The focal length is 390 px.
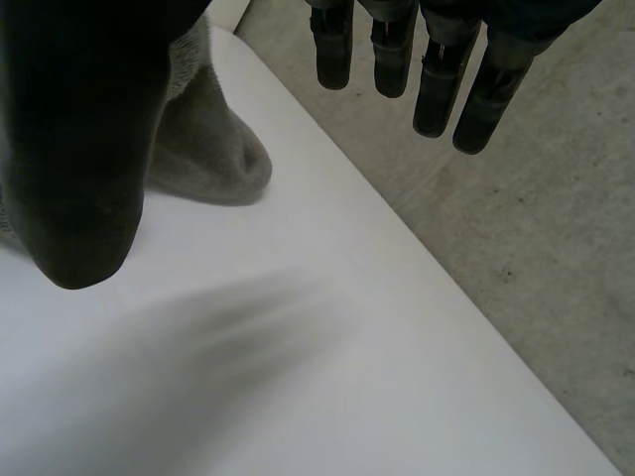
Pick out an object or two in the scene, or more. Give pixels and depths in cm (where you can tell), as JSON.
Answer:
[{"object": "towel", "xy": [213, 148]}, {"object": "grey speckled floor", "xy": [516, 238], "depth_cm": 61.3}]

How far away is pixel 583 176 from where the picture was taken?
1.816 ft

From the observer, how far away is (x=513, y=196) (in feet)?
1.999

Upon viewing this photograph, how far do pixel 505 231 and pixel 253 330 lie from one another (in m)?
0.441

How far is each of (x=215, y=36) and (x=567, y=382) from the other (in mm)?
901

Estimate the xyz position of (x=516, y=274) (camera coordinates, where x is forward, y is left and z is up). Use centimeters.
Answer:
(61.8, -32.2, -6.3)

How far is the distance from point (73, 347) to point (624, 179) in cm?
67.1

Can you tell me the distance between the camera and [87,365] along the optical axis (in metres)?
0.303

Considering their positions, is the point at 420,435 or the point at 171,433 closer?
the point at 171,433

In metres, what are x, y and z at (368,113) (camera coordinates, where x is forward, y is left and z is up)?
(0.738, -0.103, 0.229)

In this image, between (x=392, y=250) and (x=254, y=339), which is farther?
(x=392, y=250)

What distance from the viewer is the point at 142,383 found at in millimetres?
316

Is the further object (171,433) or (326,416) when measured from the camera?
(326,416)

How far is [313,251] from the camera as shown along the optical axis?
0.521m

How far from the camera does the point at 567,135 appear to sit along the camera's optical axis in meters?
0.561

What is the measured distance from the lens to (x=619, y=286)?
1.777ft

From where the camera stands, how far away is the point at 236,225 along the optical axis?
1.551ft

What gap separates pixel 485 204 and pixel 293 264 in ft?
1.148
